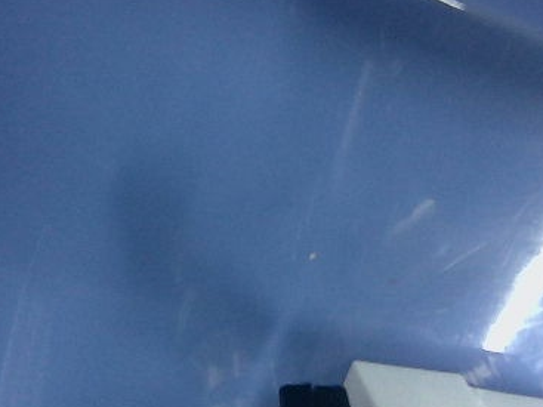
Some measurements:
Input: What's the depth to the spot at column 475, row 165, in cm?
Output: 15.3 centimetres
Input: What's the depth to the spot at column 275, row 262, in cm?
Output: 15.3 centimetres
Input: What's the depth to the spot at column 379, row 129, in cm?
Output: 14.3 centimetres
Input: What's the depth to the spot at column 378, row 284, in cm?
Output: 16.3 centimetres
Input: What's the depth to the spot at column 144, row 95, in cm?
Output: 12.9 centimetres
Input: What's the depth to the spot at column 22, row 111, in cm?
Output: 12.5 centimetres
